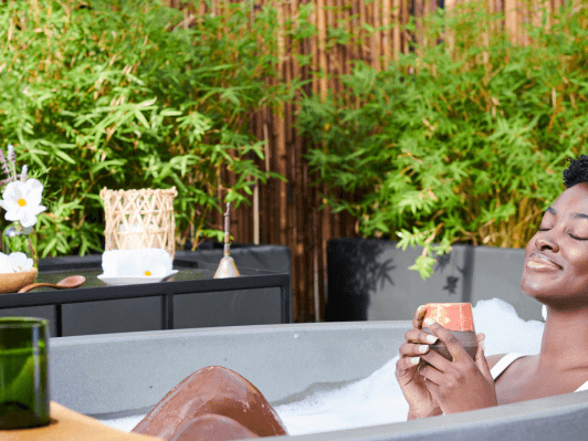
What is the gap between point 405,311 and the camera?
3.56 metres

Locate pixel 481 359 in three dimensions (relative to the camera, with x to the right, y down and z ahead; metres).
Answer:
(0.25, 0.19, 1.21)

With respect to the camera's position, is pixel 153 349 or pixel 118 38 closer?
pixel 153 349

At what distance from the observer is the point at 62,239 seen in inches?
117

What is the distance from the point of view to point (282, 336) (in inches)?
61.1

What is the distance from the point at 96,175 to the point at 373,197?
128 centimetres

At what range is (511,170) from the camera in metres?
3.33

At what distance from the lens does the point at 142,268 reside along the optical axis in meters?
2.27

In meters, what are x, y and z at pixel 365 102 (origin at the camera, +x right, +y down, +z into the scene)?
(0.32, -0.53, 4.10)

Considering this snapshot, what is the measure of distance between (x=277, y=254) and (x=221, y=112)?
0.62 m

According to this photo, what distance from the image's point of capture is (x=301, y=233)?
4237 millimetres

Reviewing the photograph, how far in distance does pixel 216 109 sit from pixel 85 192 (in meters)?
0.68

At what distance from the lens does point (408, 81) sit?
3.83 metres

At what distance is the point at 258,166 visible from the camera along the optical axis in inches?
161

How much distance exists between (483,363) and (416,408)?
125 millimetres

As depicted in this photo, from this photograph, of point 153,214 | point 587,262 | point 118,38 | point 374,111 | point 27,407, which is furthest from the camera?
point 374,111

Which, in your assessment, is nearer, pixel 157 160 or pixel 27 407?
pixel 27 407

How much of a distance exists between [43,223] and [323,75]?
5.32ft

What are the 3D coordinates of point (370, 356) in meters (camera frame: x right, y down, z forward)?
(0.14, 0.24, 1.59)

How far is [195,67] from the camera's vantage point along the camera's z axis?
3.52m

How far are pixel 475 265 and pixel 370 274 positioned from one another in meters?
0.55

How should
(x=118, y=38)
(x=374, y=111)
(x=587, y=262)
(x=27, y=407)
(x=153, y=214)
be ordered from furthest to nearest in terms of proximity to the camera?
(x=374, y=111) → (x=118, y=38) → (x=153, y=214) → (x=587, y=262) → (x=27, y=407)

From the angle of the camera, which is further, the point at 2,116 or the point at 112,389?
the point at 2,116
